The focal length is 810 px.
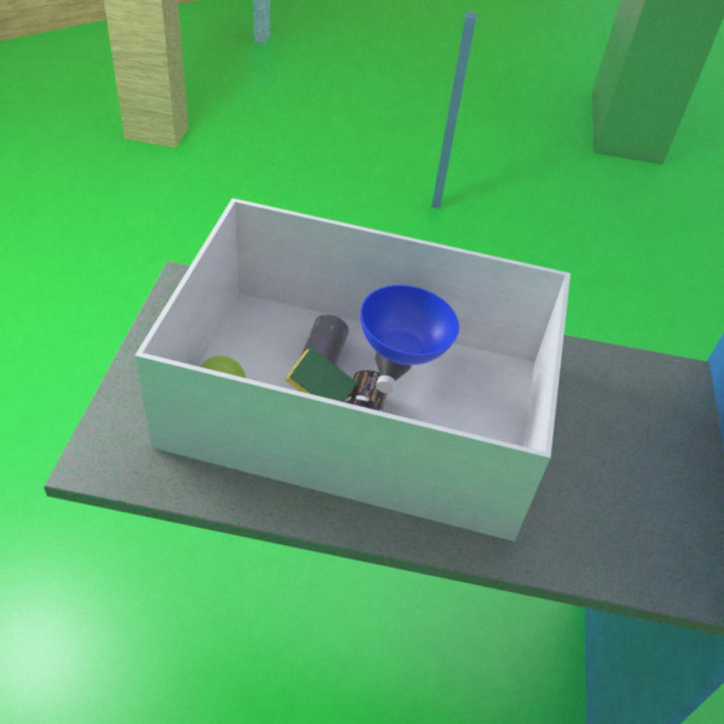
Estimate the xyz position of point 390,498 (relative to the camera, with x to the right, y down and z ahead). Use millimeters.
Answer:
(44, 212, 1257)

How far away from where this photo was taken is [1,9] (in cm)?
379.5

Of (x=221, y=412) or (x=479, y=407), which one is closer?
(x=221, y=412)

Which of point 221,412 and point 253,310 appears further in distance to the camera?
point 253,310

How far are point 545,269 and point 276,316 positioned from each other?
1.676 ft

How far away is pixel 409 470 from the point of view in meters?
1.193

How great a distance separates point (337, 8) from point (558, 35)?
4.005 feet

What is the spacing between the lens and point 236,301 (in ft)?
5.135

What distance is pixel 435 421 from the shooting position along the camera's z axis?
1404mm

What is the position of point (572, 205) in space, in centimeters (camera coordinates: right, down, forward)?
(87.1, -64.9, 335.4)

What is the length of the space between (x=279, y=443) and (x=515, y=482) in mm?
353

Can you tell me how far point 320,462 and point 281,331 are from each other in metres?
0.366

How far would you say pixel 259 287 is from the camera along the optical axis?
61.28 inches

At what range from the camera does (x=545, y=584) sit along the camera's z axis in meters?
1.211

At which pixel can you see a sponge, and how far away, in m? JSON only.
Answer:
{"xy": [320, 377], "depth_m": 1.329}

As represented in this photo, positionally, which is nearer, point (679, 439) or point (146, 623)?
point (679, 439)

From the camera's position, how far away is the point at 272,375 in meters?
1.444

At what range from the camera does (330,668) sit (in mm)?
1958
